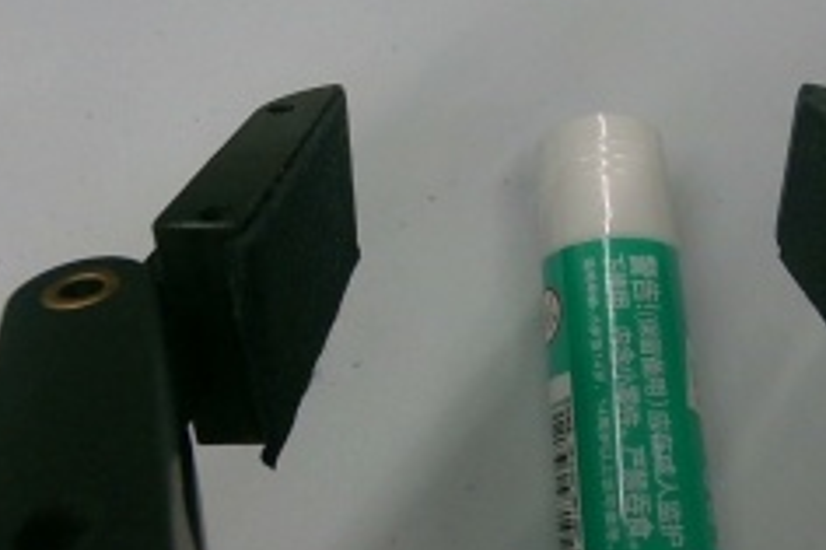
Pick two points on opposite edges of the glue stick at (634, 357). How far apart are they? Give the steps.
Actual span ≈ 2.2 cm
Opposite edges: (552, 367), (684, 352)
Span in pixels = √((684 - 552)² + (367 - 352)²) = 133 px
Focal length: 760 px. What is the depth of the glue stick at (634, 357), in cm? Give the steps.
Distance from the camera = focal length · actual span / span in pixels = 760 · 2.2 / 133 = 12.6 cm
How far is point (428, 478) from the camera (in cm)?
13.7
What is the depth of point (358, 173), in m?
0.167
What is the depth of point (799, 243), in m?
0.103
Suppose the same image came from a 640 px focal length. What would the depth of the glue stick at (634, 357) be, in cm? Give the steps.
Distance from the camera = focal length · actual span / span in pixels = 640 · 2.2 / 133 = 10.6 cm
